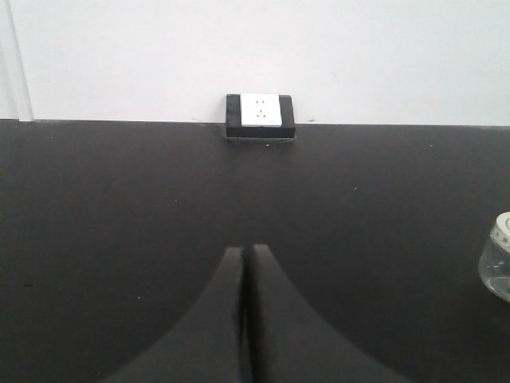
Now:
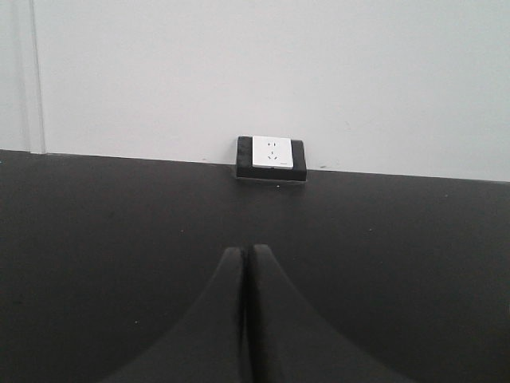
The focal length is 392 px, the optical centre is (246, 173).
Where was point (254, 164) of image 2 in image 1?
[243, 124]
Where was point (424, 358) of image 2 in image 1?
[397, 314]
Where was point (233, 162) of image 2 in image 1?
[223, 121]
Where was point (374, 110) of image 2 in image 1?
[361, 61]
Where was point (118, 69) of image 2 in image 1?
[98, 29]
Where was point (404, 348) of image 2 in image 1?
[380, 305]
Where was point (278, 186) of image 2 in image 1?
[267, 145]
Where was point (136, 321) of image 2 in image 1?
[140, 295]
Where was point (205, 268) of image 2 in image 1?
[199, 238]
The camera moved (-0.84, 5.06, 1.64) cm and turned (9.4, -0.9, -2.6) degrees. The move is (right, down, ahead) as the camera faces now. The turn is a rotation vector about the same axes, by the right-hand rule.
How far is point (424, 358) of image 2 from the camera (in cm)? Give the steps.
Same point in image 1: (397, 314)
Lens distortion: small
With the camera's turn undone = (397, 314) rotated by (-9.4, 0.9, 2.6) degrees = (408, 401)
Disparity in y = 401 − 358 = 43 px
Pixels from centre = 401 − 173 = 228 px
Depth = (focal length × move down − pixels from centre × move ahead) / disparity = (392 × 5.06 − 228 × 1.64) / 43 = (1983.52 − 373.92) / 43 = 1609.6 / 43 = 37.4 cm
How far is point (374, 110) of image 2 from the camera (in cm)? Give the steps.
Same point in image 1: (361, 61)
Lens distortion: small
With the camera's turn undone = (361, 61) rotated by (-9.4, 0.9, 2.6) degrees = (367, 133)
Disparity in y = 133 − 110 = 23 px
Pixels from centre = 133 − 173 = -40 px
Depth = (focal length × move down − pixels from centre × move ahead) / disparity = (392 × 5.06 − (-40) × 1.64) / 23 = (1983.52 − (-65.6)) / 23 = 2049.12 / 23 = 89.1 cm
